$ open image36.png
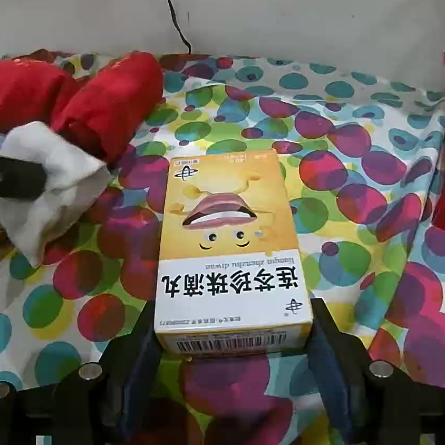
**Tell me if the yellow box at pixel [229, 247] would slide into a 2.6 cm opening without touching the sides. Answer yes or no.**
no

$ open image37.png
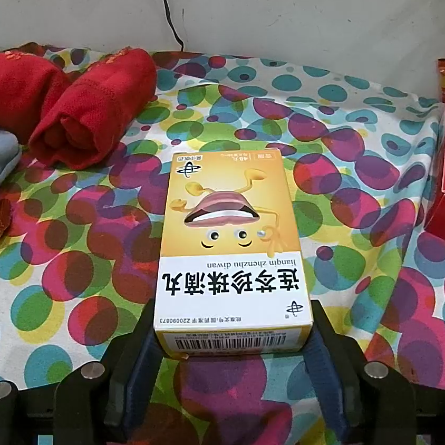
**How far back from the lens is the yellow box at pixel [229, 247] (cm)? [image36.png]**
The camera is 11.3 cm from the yellow box at pixel [229, 247].

